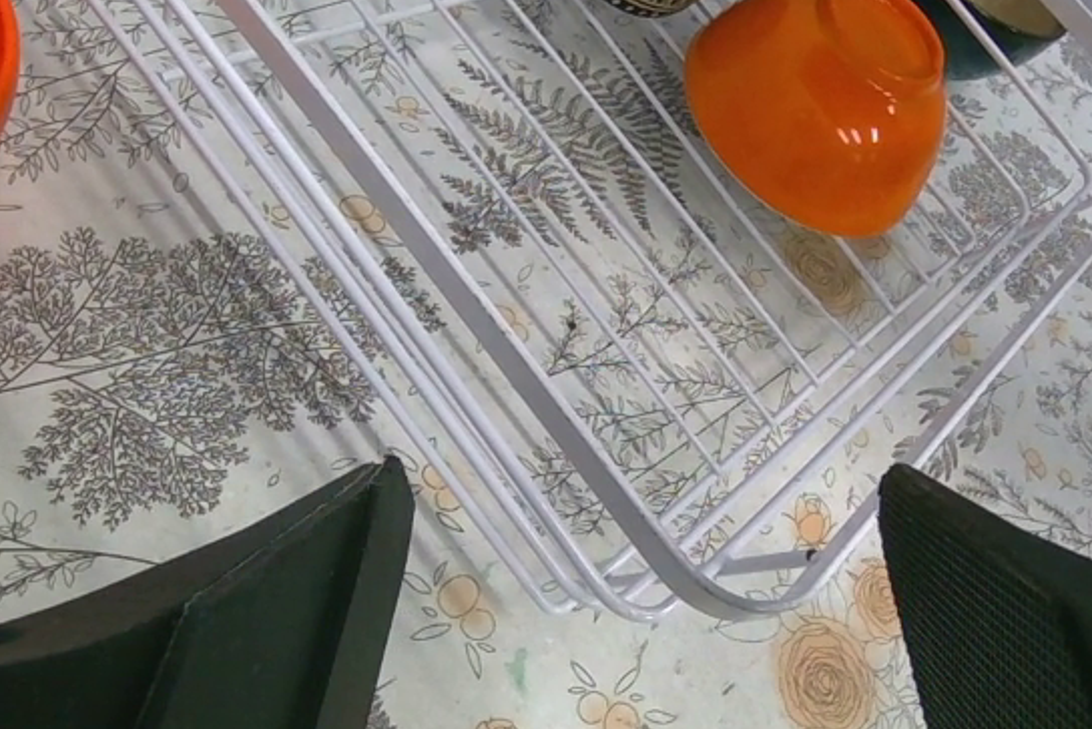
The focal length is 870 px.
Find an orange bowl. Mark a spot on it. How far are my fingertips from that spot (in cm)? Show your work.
Where the fingertips would meet: pixel (637, 473), depth ≈ 14.9 cm
Orange bowl: pixel (813, 63), depth ≈ 31.7 cm
Ahead = object depth - fingertip depth = 31.7 - 14.9 = 16.8 cm
Right of the fingertips ≈ 6.2 cm
Down from the fingertips ≈ -13.0 cm
Distance = √(ahead² + right² + down²) = √(16.8² + 6.2² + (-13.0)²) = 22.1 cm
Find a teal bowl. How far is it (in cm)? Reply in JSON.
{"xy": [1016, 19], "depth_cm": 41.7}
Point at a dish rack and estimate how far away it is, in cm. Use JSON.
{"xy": [619, 400], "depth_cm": 30.2}
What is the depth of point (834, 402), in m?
0.319
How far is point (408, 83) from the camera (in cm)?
32.0
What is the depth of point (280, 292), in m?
0.263
